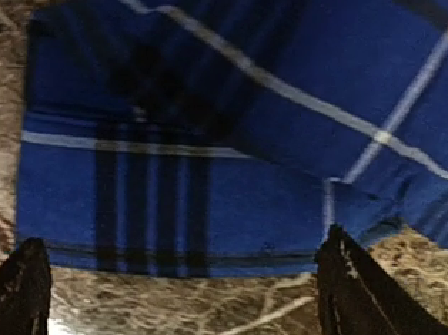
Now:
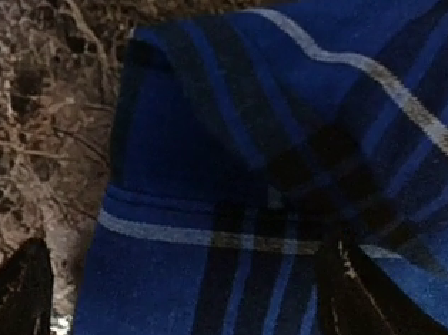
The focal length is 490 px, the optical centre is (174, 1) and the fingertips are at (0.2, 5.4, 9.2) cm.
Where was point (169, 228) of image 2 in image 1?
[66, 137]
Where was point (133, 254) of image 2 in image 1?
[44, 157]
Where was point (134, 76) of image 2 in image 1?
[34, 42]
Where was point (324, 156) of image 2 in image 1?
[143, 67]
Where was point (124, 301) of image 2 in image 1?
[44, 195]
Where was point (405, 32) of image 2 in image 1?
out of view
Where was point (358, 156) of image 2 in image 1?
[163, 64]
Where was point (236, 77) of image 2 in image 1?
[89, 30]
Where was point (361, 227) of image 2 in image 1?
[185, 121]
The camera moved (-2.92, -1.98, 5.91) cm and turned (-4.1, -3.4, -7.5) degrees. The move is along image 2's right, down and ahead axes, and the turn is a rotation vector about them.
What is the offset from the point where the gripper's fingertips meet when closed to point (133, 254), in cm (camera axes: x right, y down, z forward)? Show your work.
Match in image 1: (44, 157)
Lens distortion: too large to triangulate
Depth ≈ 9.4 cm
Right of the camera ≈ -0.9 cm
Down from the camera ≈ 5.3 cm
From the fingertips = (right, down, depth) - fingertips = (-0.9, 5.3, 9.4) - (0.2, 5.4, 9.2) = (-1.1, -0.1, 0.2) cm
Between the fingers? yes
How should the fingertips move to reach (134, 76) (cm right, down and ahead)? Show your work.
Match in image 1: (34, 42)
Lens distortion: small
Without the rotation = (34, 42) rotated by (4.1, 3.4, 7.5) degrees = (63, -10)
Shift in y = -10 - 76 = -86 px
Pixels from centre = -10 - 1 = -11 px
Depth = (focal length · move down - pixels from centre · move ahead) / shift = (490 · (-1.98) - (-11) · 5.91) / (-86) = (-970.2 - (-65.01)) / (-86) = -905.19 / (-86) = 10.5 cm
Right of the camera = (x - centre x) · depth / focal length = (134 - 174) · 10.5 / 490 = -0.9 cm
Down from the camera = (y - centre y) · depth / focal length = (76 - 1) · 10.5 / 490 = 1.6 cm
From the fingertips = (right, down, depth) - fingertips = (-0.9, 1.6, 10.5) - (0.2, 5.4, 9.2) = (-1.1, -3.8, 1.3) cm
Between the fingers? no
